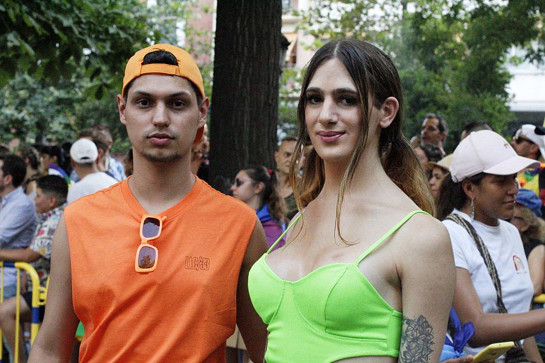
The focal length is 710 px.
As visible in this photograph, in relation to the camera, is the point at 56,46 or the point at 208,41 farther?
the point at 208,41

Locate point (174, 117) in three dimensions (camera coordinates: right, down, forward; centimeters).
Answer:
(-40, -26, 290)

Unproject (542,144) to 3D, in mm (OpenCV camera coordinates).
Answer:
(2554, -352, 6742)

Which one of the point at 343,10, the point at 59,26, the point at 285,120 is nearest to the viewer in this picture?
the point at 59,26

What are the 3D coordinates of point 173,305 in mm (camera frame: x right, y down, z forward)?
(-378, 473, 2729)

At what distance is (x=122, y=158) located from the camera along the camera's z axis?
2294cm

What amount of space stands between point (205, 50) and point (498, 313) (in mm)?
22565

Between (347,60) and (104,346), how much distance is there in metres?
1.41

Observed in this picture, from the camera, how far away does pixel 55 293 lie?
9.36 feet

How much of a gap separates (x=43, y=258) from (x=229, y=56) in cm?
255

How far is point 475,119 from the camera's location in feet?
53.4

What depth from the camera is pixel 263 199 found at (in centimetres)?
621

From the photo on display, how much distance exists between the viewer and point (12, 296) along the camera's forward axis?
6.92 meters

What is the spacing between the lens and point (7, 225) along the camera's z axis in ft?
24.6

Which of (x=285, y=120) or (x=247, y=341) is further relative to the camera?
(x=285, y=120)

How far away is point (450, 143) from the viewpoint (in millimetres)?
17094

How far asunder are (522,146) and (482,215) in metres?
3.21

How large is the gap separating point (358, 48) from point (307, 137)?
48 cm

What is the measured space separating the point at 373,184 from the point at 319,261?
336 millimetres

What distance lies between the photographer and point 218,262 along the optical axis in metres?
2.81

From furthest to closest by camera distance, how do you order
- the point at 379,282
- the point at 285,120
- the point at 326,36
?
the point at 326,36 → the point at 285,120 → the point at 379,282

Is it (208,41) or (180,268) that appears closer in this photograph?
(180,268)

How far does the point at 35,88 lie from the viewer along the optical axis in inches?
1051
